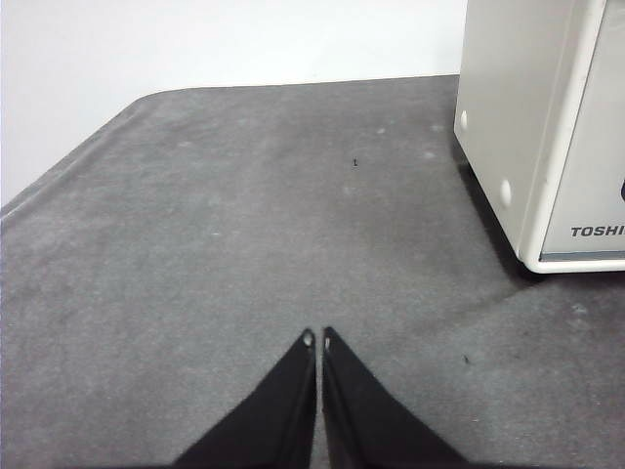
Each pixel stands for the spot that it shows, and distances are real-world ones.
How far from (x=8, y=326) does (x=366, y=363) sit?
244mm

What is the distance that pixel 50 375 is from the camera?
0.266 metres

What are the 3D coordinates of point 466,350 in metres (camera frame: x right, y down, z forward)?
(0.085, 0.067, 0.257)

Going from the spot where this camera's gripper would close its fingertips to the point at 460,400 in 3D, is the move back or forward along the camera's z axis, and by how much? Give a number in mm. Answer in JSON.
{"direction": "forward", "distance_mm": 99}

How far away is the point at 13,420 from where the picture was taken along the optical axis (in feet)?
0.796

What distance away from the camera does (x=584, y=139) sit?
218 mm

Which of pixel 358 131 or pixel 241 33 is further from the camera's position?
pixel 241 33

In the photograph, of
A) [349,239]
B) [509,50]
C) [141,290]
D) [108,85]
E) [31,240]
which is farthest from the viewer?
[108,85]

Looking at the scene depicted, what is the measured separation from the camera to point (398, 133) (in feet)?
1.701

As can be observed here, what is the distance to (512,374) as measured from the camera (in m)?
0.242

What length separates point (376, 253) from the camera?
13.27 inches

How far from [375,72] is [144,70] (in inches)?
14.27

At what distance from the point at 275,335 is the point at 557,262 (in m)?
0.175

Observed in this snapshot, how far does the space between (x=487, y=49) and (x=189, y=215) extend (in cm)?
27.8

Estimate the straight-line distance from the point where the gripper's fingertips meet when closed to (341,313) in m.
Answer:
0.159

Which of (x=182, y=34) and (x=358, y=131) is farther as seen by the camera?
(x=182, y=34)

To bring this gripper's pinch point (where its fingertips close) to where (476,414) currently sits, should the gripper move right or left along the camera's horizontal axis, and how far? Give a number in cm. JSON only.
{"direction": "right", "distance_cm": 7.9}

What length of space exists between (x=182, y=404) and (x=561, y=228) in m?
0.231

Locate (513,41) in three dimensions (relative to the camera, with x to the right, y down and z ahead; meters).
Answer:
(0.116, -0.116, 0.267)

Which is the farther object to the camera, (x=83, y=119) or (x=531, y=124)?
(x=83, y=119)

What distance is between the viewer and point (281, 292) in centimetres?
31.0

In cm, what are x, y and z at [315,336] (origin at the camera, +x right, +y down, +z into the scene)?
(-0.1, 2.5, 11.1)

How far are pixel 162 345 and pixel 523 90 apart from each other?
0.263m

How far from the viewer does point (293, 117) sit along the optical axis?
0.587m

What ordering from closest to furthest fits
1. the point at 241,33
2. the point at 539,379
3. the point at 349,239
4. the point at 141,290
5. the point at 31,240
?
the point at 539,379 → the point at 141,290 → the point at 349,239 → the point at 31,240 → the point at 241,33

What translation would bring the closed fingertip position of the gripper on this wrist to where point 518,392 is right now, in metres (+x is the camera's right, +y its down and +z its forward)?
(0.104, 0.055, 0.101)

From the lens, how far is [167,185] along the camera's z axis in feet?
1.494
